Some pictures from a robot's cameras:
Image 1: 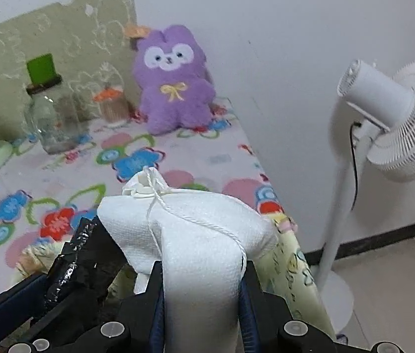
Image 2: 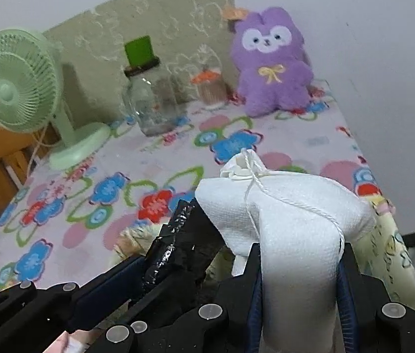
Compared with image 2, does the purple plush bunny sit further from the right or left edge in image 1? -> right
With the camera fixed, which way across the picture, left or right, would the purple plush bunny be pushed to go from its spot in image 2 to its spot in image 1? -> left
